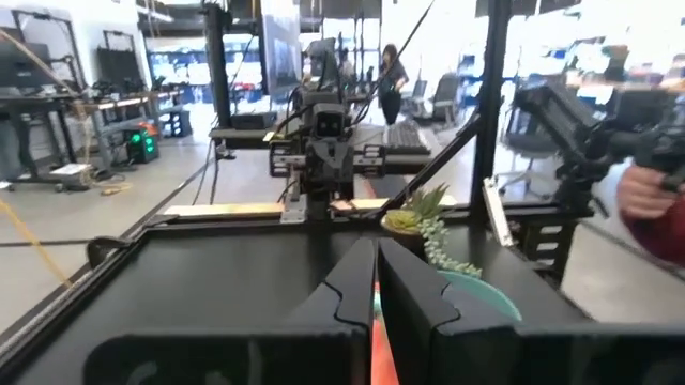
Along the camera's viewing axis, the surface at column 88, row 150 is 4.14 metres out.
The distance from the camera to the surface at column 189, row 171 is 4.23 metres.
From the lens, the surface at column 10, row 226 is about 2.76 metres away.
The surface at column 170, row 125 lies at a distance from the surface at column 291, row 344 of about 6.16 metres.
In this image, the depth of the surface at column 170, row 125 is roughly 5.44 metres.
